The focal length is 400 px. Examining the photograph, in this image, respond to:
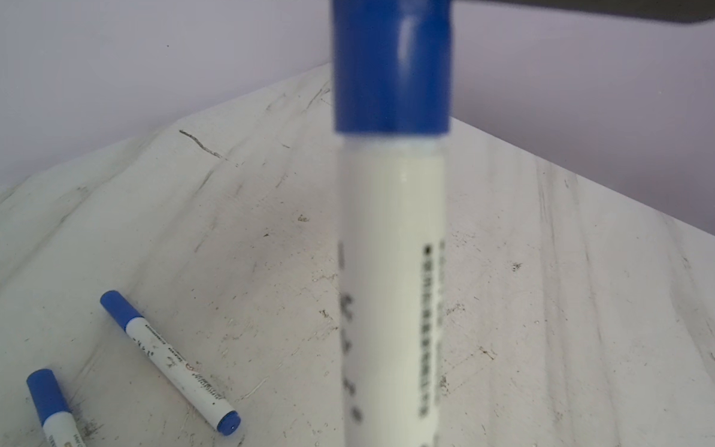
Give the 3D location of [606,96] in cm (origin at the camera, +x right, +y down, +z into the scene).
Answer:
(29.9, -14.1, 47.0)

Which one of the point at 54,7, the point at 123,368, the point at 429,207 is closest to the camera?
the point at 429,207

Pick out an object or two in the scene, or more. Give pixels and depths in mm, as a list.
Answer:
- blue pen cap [391, 31]: 43 mm
- white pen [391, 341]: 49 mm

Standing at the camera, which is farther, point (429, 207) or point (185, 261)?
point (185, 261)

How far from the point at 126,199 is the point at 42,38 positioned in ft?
0.459

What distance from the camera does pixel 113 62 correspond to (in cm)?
43.5

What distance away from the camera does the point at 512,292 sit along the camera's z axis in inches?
13.05

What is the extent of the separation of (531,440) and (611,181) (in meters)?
0.383

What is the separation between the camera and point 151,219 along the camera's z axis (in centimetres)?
37.8

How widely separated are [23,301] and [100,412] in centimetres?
11.3

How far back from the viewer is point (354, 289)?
0.049 m

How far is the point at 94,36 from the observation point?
41.6cm

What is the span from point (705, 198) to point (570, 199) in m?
0.169

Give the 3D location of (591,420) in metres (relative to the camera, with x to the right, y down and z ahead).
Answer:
(0.159, 0.125, 0.250)

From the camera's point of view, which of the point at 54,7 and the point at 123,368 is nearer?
the point at 123,368

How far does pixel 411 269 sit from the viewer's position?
1.86 inches

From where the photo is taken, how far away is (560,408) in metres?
0.256

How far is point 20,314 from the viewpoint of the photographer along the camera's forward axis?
0.302 m
